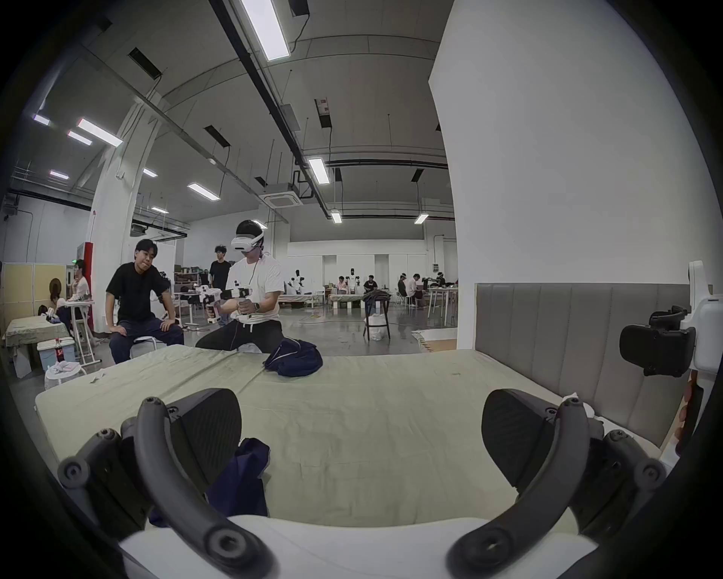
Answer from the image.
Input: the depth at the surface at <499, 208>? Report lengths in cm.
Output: Approx. 98 cm.
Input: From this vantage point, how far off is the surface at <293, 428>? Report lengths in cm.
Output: Approx. 47 cm.
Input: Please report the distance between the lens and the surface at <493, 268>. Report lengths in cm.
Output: Approx. 110 cm.
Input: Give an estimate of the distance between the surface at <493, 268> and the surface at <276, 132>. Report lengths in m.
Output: Approx. 6.36 m.
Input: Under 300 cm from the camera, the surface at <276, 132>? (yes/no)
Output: No.
